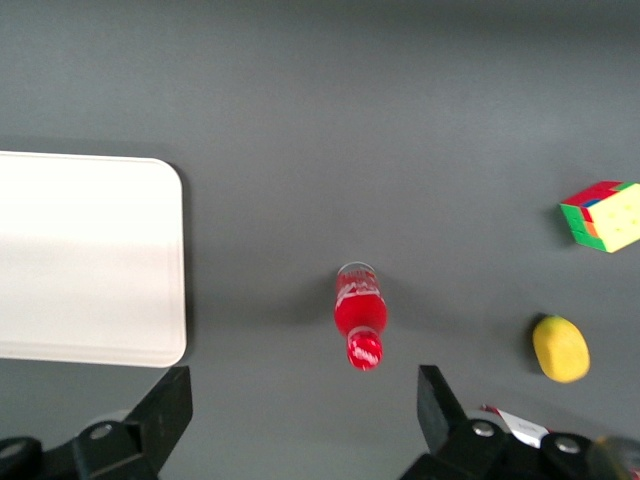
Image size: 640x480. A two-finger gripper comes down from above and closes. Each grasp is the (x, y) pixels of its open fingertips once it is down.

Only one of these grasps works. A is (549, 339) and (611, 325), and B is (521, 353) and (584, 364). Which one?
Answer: B

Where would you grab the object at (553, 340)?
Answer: [[533, 371], [569, 316]]

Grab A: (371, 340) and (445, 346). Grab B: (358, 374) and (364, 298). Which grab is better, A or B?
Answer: B

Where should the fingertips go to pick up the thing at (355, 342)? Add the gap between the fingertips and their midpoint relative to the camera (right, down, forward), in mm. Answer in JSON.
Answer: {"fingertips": [[333, 342], [391, 332]], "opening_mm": 50, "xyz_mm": [32, 83, 330]}

